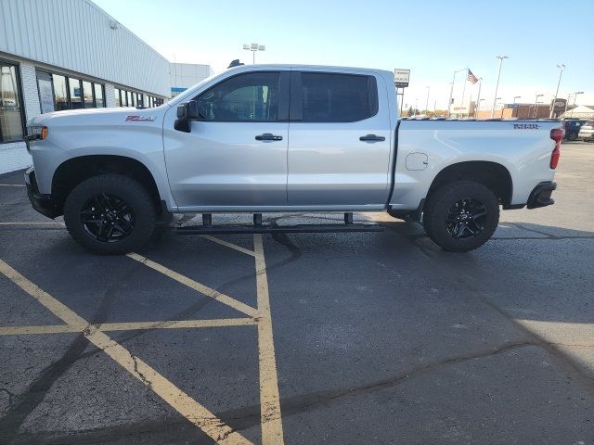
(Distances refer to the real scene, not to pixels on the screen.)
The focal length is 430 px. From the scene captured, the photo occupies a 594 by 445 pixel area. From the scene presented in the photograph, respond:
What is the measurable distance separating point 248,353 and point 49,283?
7.98 ft

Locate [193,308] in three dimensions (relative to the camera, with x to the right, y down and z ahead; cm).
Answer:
(-92, 76, 379)

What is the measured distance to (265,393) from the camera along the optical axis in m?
2.65

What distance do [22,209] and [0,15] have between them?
5475 mm

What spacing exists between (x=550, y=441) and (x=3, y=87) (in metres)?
13.1

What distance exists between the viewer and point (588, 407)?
2588 millimetres

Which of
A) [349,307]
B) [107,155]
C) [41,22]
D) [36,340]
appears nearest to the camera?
[36,340]

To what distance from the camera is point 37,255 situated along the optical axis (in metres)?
5.02

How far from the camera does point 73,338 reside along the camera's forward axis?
322 cm

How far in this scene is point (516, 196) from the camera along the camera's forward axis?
529 cm

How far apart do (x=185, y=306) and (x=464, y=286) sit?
281cm

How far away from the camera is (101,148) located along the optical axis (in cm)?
455

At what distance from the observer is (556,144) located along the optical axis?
5168 millimetres

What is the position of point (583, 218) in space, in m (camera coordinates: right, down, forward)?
(5.26, -0.08, 7.83)

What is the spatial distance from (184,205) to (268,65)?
1861 millimetres

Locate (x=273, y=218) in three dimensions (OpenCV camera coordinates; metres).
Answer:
(-0.39, -0.07, 7.00)

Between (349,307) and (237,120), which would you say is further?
(237,120)

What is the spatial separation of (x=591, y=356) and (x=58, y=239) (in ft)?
19.5

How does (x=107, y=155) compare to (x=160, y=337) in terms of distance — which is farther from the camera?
(x=107, y=155)

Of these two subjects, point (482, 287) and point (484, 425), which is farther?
point (482, 287)

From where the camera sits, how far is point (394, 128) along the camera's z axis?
16.3 ft

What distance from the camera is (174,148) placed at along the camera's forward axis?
4664mm

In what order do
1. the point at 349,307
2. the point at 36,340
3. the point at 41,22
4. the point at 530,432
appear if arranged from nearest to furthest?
the point at 530,432 < the point at 36,340 < the point at 349,307 < the point at 41,22
